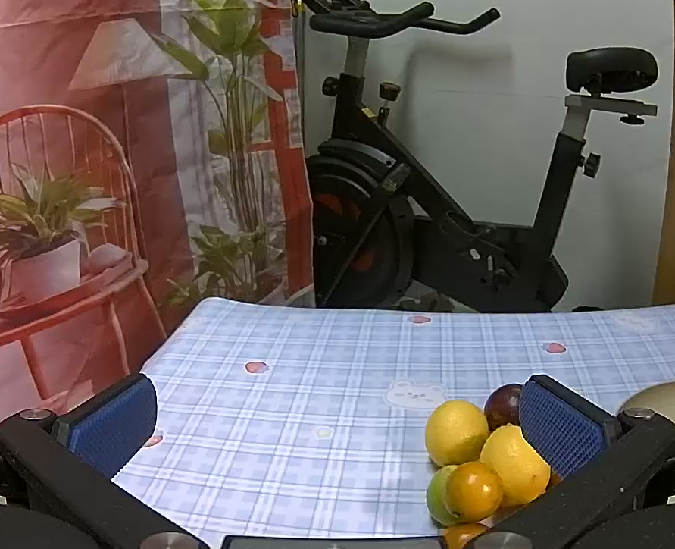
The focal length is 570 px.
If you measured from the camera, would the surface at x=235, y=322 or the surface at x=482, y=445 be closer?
the surface at x=482, y=445

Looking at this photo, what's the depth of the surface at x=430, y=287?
145.8 cm

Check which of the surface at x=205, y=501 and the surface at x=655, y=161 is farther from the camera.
the surface at x=655, y=161

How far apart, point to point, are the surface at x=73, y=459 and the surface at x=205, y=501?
40.9 cm

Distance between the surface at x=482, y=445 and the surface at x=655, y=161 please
112.6 cm

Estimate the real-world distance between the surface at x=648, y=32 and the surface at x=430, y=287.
86.1 cm

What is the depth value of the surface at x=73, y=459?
7.8 cm

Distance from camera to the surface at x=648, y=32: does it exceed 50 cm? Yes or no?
yes

